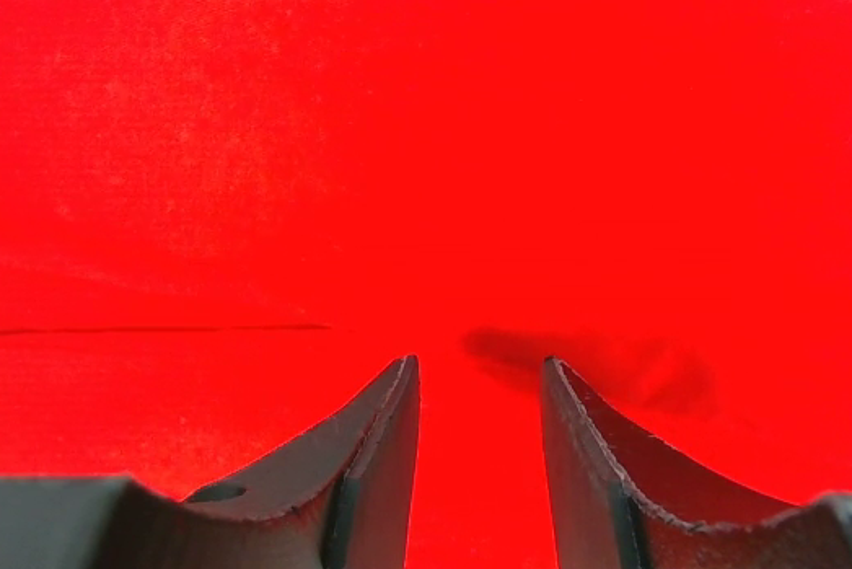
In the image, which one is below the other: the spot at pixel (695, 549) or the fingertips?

The spot at pixel (695, 549) appears below the fingertips in the image.

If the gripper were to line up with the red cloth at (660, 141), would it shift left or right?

The red cloth? right.

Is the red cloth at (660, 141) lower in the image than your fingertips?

No.

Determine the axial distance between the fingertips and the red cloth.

I'd say 4.1 cm.

